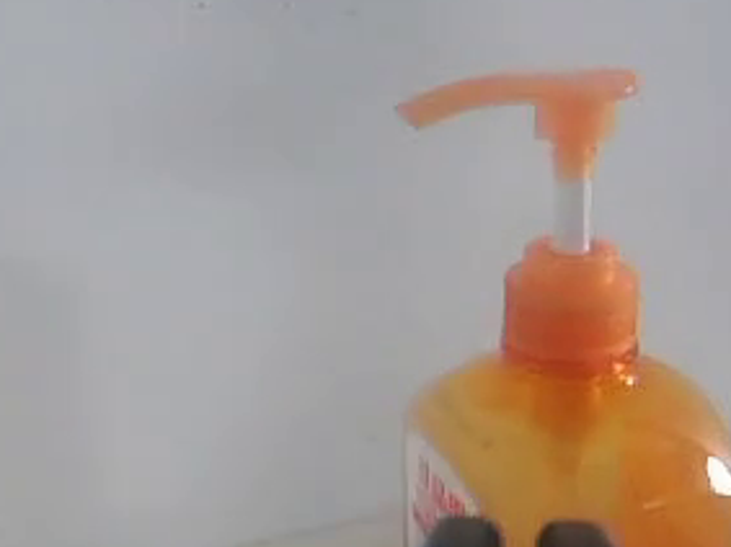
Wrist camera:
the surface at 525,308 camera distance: 0.32 m
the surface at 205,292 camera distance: 0.60 m
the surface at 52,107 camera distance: 0.56 m
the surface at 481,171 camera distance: 0.62 m
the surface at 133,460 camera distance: 0.62 m
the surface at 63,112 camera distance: 0.56 m
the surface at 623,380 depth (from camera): 0.32 m
